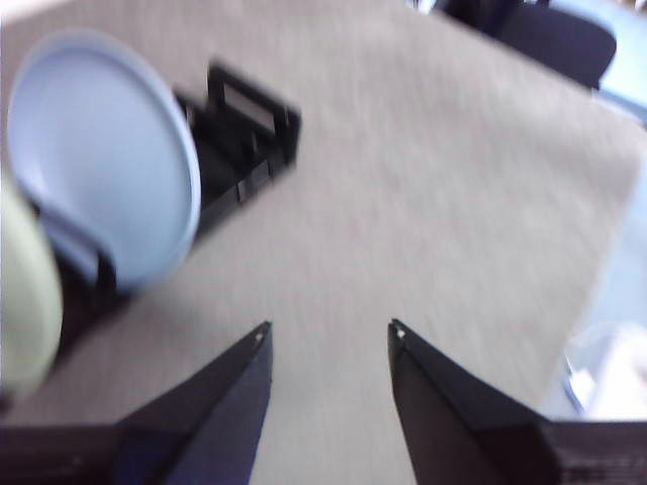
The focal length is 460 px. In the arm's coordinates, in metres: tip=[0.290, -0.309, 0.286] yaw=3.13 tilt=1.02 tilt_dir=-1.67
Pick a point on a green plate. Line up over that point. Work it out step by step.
Green plate: at (22, 293)
Going straight down, the gripper lands: below the image
Offset right in the image ≈ -0.183 m
Offset up in the image ≈ 0.103 m
Image right, in the arm's axes = (cos(yaw), sin(yaw)) = (cos(3.13), sin(3.13)) = (-1.000, 0.012)
Image up, in the arm's axes = (-sin(yaw), cos(yaw)) = (-0.012, -1.000)
Move = offset right × image right + offset up × image up = -0.183 × (-1.000, 0.012) + 0.103 × (-0.012, -1.000) = (0.182, -0.105) m
New position = tip + move = (0.290, -0.309) + (0.182, -0.105) = (0.472, -0.414) m
Length of the move = √(0.182² + (-0.105)²) = 0.210 m
Lined up before moving (within 0.02 m)? 0.210 ≥ 0.02, so no
